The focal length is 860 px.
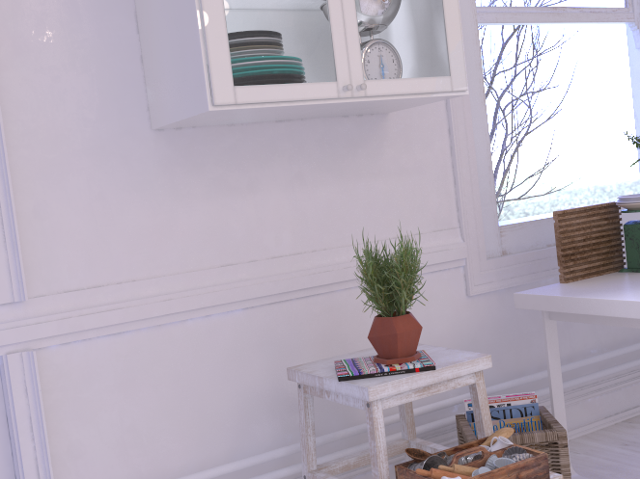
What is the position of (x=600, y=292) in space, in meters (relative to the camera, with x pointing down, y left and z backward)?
(0.16, -0.82, -2.52)

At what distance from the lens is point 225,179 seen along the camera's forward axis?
2.49 meters

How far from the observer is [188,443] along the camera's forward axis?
7.94ft

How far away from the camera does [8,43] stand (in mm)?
2173

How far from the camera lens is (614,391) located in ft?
11.0

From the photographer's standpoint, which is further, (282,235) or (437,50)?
(282,235)

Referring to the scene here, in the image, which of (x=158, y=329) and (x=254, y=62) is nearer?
(x=254, y=62)

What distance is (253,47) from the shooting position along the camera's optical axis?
82.5 inches

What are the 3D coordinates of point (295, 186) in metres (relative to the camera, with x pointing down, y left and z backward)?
(-0.16, 0.07, -2.61)

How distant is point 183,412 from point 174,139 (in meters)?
0.78

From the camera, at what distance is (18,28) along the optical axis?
2.19 metres

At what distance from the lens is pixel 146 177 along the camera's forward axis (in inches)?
93.0

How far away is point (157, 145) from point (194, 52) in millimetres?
395

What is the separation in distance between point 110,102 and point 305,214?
68 cm

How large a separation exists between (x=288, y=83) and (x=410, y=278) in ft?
1.90

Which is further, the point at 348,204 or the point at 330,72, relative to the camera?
the point at 348,204

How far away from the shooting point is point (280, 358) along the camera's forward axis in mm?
2579

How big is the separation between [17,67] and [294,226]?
0.91m

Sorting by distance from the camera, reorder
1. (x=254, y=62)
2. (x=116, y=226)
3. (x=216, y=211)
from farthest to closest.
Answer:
1. (x=216, y=211)
2. (x=116, y=226)
3. (x=254, y=62)

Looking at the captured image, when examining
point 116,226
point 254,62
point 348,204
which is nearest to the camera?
point 254,62

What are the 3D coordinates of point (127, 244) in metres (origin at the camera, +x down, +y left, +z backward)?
(0.01, 0.53, -2.33)

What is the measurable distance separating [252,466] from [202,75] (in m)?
1.17

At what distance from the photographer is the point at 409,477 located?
80.0 inches
